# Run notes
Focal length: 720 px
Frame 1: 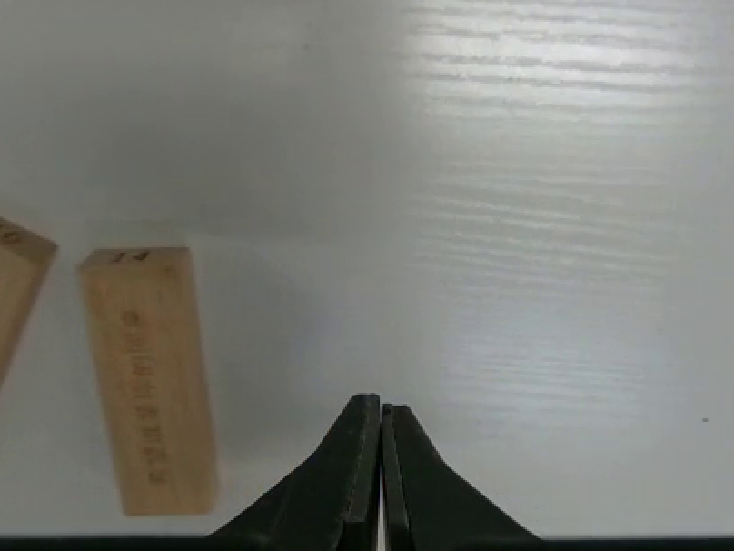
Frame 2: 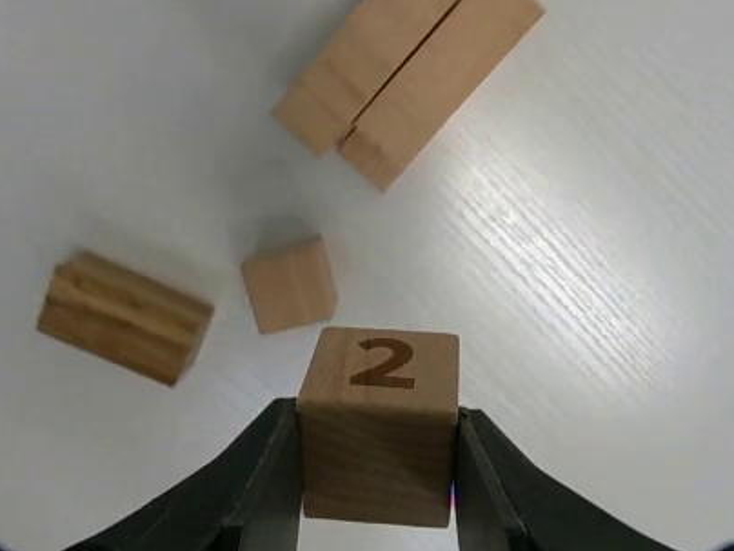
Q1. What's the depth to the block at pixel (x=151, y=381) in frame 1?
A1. 18.6 cm

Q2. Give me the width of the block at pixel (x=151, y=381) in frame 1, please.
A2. 2.7 cm

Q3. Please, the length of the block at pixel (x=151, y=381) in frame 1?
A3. 7.6 cm

